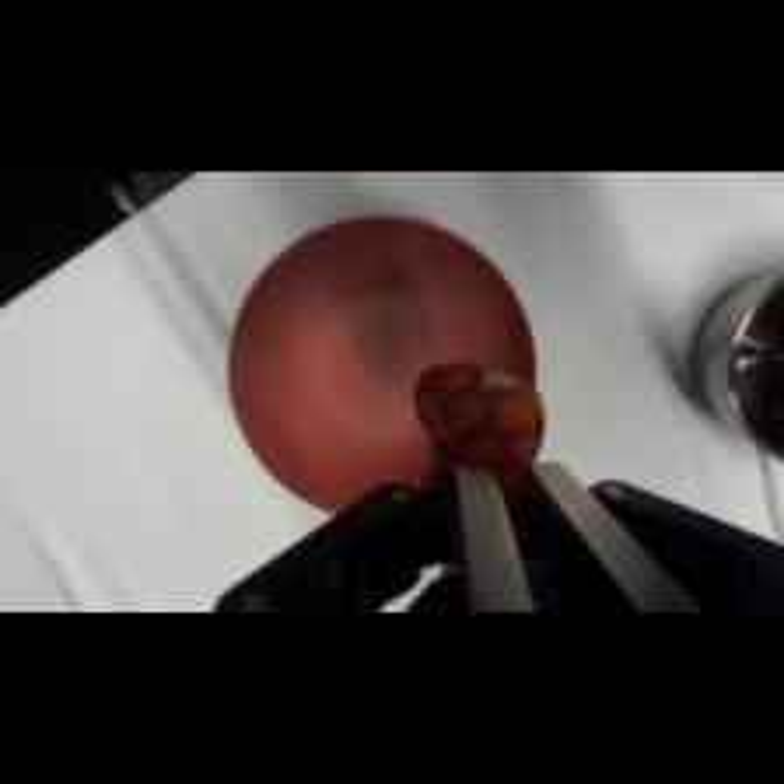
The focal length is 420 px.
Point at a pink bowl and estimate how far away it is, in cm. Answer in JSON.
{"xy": [341, 376], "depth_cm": 29.5}
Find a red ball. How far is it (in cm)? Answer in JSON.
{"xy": [477, 414], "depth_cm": 12.6}
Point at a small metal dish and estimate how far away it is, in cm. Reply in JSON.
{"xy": [750, 358], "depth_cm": 29.7}
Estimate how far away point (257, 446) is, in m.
0.247
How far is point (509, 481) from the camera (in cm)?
11.8
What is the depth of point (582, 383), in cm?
29.9
